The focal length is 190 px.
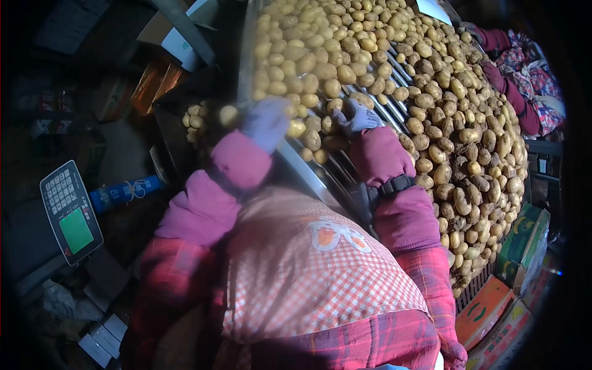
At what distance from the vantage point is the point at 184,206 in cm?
24.6

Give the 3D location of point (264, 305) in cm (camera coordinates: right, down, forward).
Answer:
(-1.5, 8.6, 11.4)

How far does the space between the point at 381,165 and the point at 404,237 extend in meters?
0.119

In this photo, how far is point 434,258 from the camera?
18.0 cm

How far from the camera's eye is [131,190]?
506mm

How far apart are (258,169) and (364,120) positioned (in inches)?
8.69

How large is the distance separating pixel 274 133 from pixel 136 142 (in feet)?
5.089

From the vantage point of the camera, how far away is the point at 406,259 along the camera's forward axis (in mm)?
209

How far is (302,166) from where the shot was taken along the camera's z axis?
0.379 m

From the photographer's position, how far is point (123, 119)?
3.711 ft

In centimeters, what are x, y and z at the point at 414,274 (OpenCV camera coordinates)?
(16.3, 11.6, 17.8)

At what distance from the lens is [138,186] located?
0.569 meters

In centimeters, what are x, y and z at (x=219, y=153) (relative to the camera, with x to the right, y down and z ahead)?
(-9.6, -4.3, 26.8)

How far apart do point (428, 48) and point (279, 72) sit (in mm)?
453

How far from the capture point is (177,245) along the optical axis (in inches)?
8.33

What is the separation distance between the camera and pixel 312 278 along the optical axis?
12.7cm

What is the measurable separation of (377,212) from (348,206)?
10.5 cm
